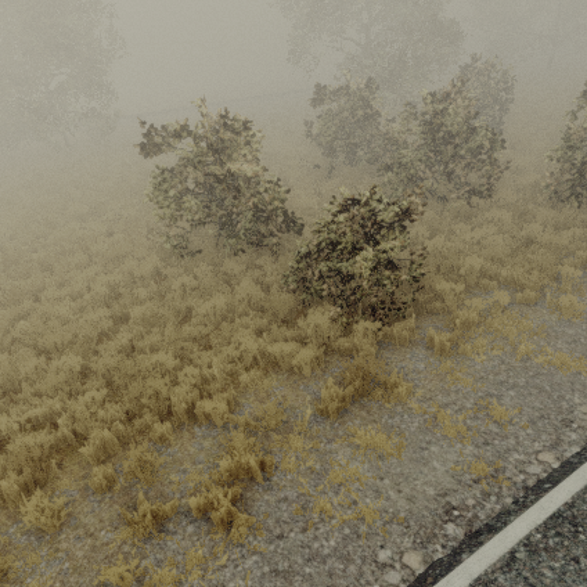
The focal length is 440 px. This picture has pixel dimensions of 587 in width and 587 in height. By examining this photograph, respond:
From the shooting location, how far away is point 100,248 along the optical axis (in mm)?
12393

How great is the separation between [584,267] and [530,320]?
2827mm

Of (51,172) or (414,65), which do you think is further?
(414,65)

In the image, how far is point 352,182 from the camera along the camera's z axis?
1717 centimetres

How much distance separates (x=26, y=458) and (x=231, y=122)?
8.34 metres

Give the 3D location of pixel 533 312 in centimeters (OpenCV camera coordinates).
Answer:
(439, 40, 895)

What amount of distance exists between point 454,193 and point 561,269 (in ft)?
21.5

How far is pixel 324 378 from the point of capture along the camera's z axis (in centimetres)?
733

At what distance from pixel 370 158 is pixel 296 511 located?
53.5ft

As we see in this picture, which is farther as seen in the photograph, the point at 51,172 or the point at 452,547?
the point at 51,172

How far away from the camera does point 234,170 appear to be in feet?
33.3

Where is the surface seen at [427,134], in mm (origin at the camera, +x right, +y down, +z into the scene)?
(3656, -4429, 13641)

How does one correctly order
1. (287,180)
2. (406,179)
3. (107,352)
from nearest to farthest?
1. (107,352)
2. (406,179)
3. (287,180)

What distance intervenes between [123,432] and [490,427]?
5214 mm

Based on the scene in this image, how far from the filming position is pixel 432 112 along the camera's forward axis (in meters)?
14.3

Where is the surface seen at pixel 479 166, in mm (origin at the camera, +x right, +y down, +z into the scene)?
(5227, -3578, 14004)

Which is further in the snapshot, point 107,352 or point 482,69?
point 482,69

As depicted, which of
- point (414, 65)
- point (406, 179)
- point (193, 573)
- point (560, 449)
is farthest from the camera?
point (414, 65)

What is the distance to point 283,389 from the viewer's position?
7134 millimetres

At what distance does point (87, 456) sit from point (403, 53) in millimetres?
28388

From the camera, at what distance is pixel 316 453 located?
5.88m

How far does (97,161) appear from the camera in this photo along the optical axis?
24.2 metres
